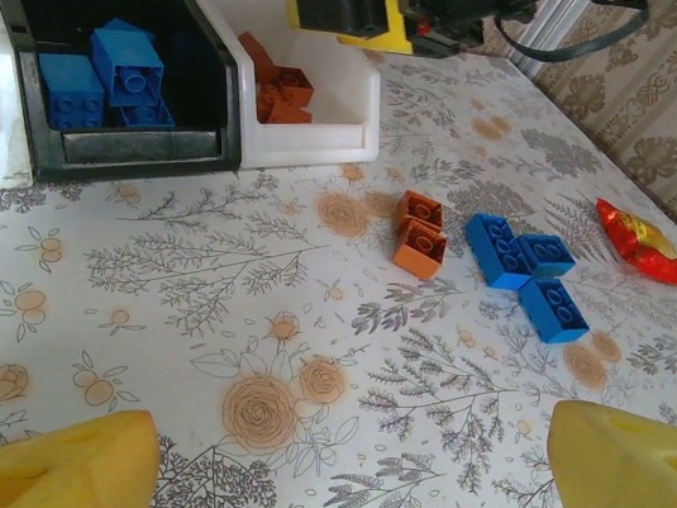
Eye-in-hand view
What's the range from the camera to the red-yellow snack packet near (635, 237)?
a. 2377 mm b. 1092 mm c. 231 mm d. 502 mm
d.
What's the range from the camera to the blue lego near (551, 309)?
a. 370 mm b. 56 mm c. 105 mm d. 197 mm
a.
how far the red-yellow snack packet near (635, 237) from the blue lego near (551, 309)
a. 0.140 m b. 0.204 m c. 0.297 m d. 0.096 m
b.
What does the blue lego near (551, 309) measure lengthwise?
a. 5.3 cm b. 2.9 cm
a.
